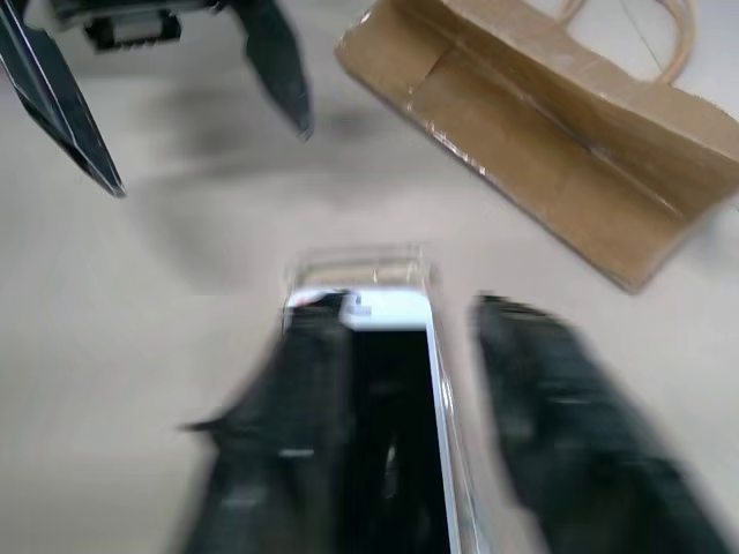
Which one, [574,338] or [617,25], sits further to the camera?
[617,25]

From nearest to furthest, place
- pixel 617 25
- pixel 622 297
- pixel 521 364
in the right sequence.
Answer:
pixel 521 364
pixel 622 297
pixel 617 25

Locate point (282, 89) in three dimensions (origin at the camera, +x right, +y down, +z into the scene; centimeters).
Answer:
(-3.2, -7.3, 17.7)

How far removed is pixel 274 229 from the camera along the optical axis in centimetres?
20.0

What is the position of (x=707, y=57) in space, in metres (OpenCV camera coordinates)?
(0.190, -0.122, 0.249)

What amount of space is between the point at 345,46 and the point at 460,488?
0.723ft

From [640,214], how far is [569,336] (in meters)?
0.161

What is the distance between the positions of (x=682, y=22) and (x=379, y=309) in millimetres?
260

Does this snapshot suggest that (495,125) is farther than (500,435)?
Yes

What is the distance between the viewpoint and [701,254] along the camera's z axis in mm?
195

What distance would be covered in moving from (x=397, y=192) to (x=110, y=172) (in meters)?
0.119

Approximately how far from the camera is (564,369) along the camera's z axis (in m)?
0.065

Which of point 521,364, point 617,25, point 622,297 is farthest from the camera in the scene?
point 617,25

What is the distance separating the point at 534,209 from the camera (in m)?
0.205

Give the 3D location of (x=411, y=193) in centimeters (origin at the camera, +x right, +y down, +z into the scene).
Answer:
(2.3, -3.9, 21.4)

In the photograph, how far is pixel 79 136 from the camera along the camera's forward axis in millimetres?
144

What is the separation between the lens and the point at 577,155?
21.4cm

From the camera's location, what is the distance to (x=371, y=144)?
0.226 m

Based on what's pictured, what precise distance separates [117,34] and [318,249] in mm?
113

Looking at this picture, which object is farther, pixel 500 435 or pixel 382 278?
pixel 382 278

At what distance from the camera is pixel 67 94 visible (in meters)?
0.145

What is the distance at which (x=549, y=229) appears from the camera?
7.99 inches

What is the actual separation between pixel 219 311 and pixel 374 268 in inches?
2.56
